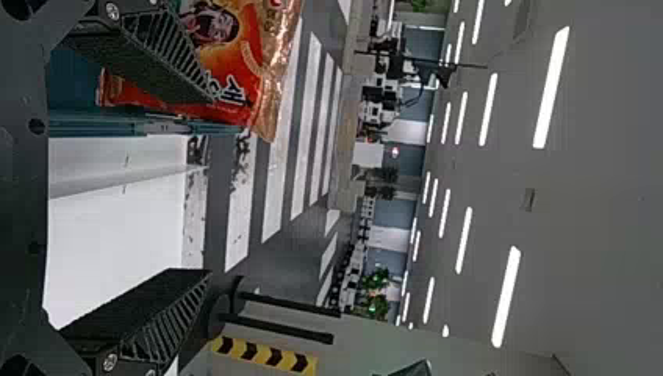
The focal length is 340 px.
If you measured from the camera, how much farther would the point at column 554, row 171 be than the orange bag near column 271, row 86 (m)? Roughly is fine. Number only. Answer: 2.9
If you measured from the camera, how much farther would the point at column 462, row 43 be than the point at column 532, row 309 (m)? Roughly is fine. Number only. Answer: 6.1
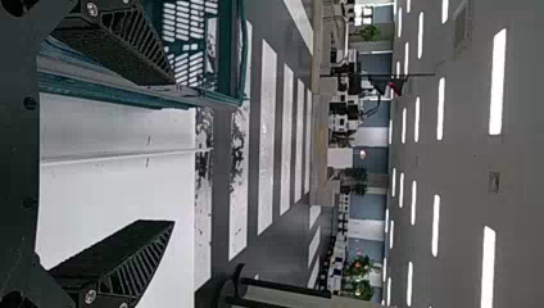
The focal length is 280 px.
If you measured from the camera, how much farther would the point at column 418, row 36 be than the point at column 200, row 141 (m)? Roughly is fine. Number only. Answer: 6.0
If you measured from the camera, how much farther would the point at column 331, row 153 be than the point at column 123, row 199 (m)? Roughly is fine. Number only. Answer: 8.1
